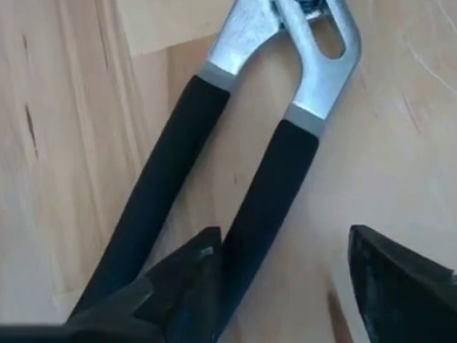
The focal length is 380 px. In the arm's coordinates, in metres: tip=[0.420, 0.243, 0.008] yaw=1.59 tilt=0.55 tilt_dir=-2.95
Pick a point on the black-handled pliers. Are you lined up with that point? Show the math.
Black-handled pliers: at (279, 177)
Going straight down, the gripper lands at: (290, 245)
Offset right in the picture ≈ -0.003 m
Offset up in the picture ≈ 0.018 m
Picture right, in the arm's axes = (cos(yaw), sin(yaw)) = (cos(1.59), sin(1.59)) = (-0.019, 1.000)
Picture up, in the arm's axes = (-sin(yaw), cos(yaw)) = (-1.000, -0.019)
Move = offset right × picture right + offset up × picture up = -0.003 × (-0.019, 1.000) + 0.018 × (-1.000, -0.019) = (-0.018, -0.003) m
Goal = tip + move = (0.420, 0.243) + (-0.018, -0.003) = (0.402, 0.240) m
Length of the move = √((-0.018)² + (-0.003)²) = 0.018 m
Lined up (within 0.02 m)? 0.018 < 0.02, so yes
